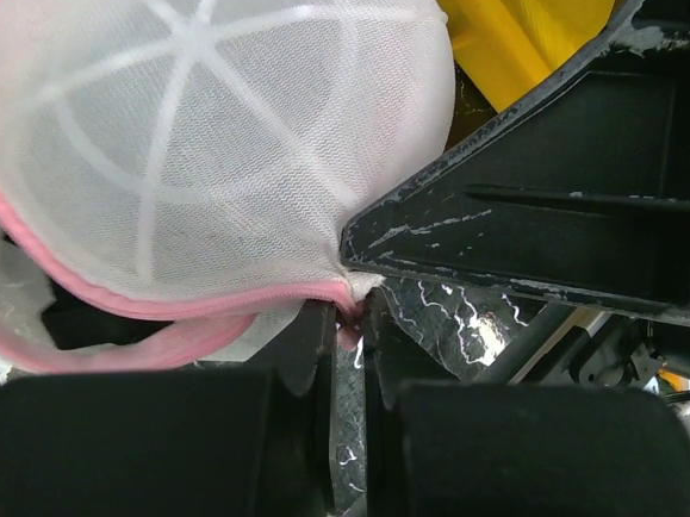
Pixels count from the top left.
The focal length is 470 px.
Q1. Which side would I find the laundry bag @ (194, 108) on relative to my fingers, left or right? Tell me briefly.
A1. It's left for the laundry bag @ (194, 108).

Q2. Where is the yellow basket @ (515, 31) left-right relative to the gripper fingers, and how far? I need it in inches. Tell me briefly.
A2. 2.9in to the right or so.

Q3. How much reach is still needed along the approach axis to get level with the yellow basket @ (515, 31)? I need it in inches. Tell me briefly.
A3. 5.2in from the fingertips.

